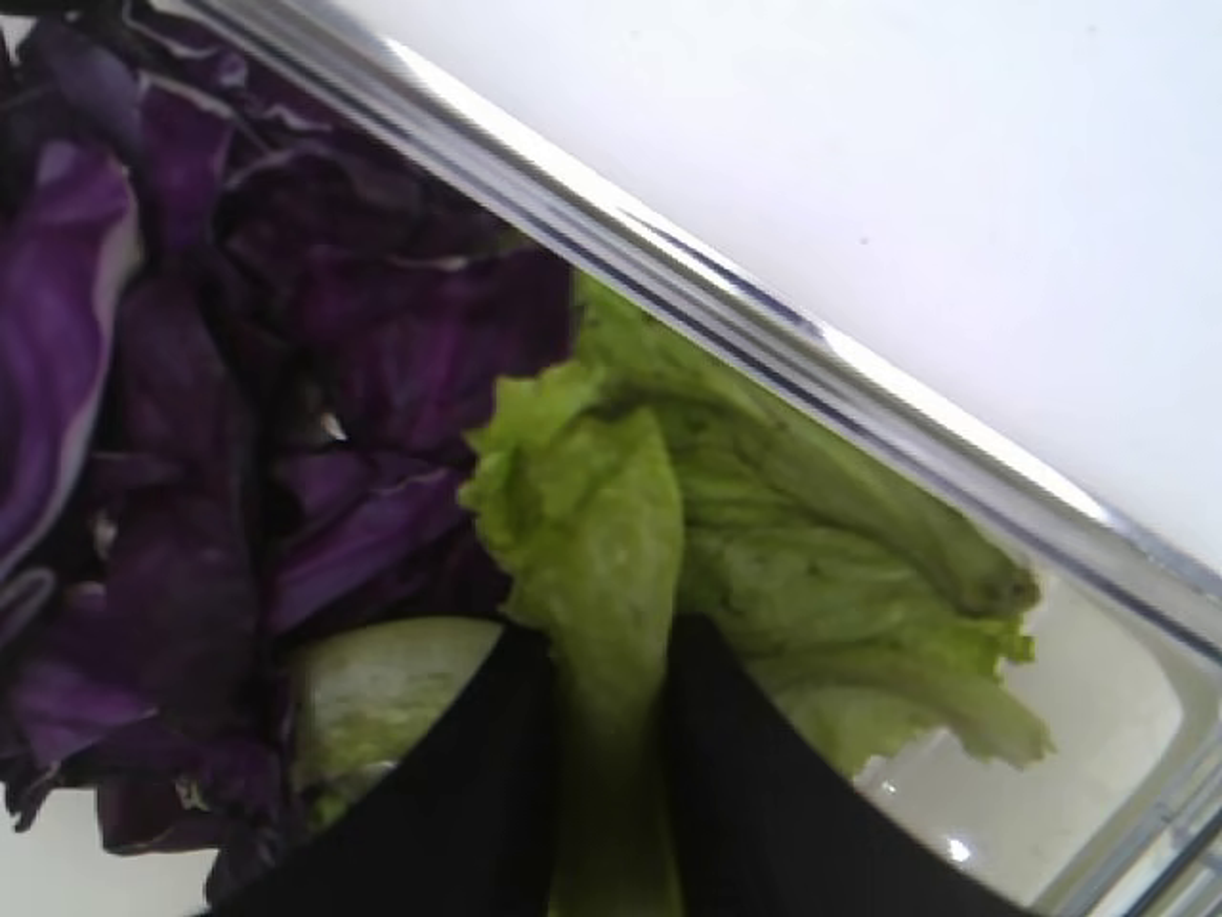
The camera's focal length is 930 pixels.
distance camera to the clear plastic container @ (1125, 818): 14 centimetres
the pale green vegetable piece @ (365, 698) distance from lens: 14 centimetres
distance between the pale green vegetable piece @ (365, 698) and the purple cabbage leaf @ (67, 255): 7 centimetres
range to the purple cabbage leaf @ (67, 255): 12 centimetres
